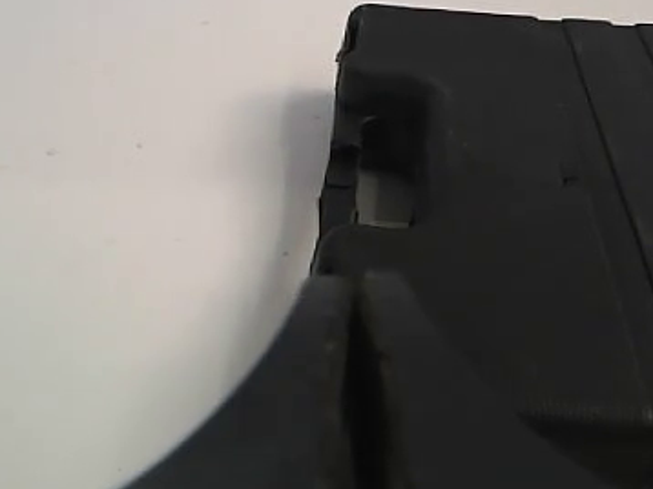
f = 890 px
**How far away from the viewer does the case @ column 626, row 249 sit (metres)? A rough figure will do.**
Around 0.31 m.

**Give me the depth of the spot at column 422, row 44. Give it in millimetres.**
It's 425 mm away.

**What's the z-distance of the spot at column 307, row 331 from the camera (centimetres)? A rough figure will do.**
10 cm, roughly.

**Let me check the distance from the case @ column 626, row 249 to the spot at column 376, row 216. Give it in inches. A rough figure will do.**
Straight line: 5 in.

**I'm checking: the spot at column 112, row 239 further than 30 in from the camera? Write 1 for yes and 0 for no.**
0

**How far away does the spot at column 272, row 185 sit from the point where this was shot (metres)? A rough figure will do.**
Somewhere near 0.43 m.

